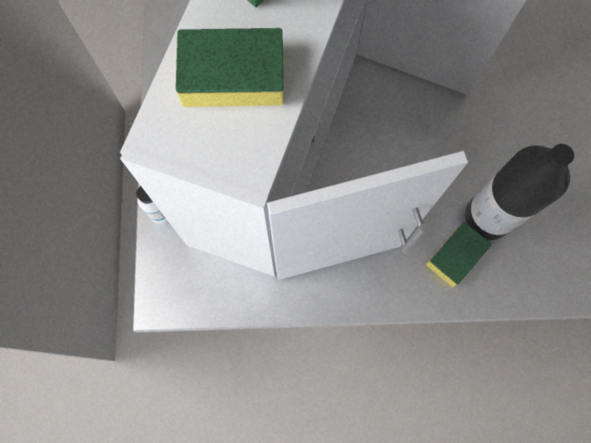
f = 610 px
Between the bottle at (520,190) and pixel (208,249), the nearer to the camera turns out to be the bottle at (520,190).
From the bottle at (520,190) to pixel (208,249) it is 0.508 m.
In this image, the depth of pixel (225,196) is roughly 0.666 m.
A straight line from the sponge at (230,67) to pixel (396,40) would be 0.528 m long.
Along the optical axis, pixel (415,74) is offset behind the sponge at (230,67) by 0.517 m.
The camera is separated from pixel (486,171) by 1.130 m.
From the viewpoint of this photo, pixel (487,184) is 0.998 m away.
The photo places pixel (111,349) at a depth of 1.924 m.
